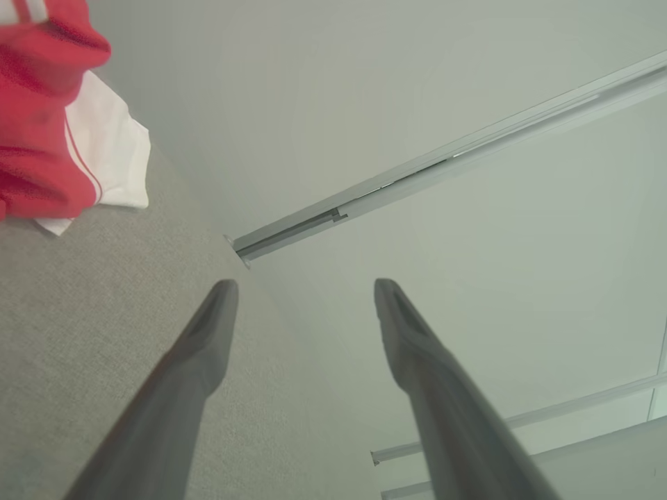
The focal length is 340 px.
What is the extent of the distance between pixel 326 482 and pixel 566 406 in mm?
1144

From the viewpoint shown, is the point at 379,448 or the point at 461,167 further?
the point at 379,448

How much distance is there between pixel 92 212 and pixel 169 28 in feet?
1.570

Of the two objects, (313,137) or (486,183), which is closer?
(313,137)

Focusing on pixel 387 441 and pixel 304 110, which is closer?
pixel 304 110

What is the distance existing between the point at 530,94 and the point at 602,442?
1249 mm

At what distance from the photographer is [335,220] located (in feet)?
2.523

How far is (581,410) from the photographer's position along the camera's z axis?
117.3cm

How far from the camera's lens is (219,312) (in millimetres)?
87

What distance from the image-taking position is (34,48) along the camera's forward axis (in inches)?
4.82

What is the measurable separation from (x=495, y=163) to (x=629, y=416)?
1184 millimetres

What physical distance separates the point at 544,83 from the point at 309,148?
1.493ft

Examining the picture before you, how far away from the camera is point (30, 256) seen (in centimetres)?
16.2

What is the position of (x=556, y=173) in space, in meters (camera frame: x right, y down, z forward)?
(0.480, -0.164, 0.761)

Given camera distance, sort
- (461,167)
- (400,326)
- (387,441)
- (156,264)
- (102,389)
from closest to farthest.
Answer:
(400,326), (102,389), (156,264), (461,167), (387,441)

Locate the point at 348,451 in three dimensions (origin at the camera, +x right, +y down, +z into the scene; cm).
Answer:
(2.5, 33.0, 53.9)

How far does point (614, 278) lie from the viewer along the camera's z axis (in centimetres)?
92.5

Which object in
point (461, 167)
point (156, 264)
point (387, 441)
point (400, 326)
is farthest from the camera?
point (387, 441)

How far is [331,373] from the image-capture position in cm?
101.2

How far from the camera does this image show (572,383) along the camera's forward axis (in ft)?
3.759

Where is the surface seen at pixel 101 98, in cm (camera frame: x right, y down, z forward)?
(-17.3, -11.4, 24.4)

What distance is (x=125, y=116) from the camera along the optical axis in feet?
0.879

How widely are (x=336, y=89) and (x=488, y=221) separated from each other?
0.453 m
